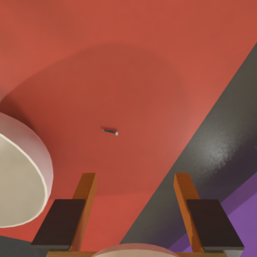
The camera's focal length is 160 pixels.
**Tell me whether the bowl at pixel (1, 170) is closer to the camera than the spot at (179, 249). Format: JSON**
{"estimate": true}

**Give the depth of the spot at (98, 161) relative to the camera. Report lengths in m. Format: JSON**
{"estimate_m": 0.266}

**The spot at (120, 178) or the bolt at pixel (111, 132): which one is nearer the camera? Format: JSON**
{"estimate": "bolt at pixel (111, 132)"}

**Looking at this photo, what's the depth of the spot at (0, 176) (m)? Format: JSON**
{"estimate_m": 0.265}

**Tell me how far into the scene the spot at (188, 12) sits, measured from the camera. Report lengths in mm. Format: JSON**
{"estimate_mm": 170}

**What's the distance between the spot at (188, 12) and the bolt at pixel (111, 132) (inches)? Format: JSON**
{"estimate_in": 6.8}

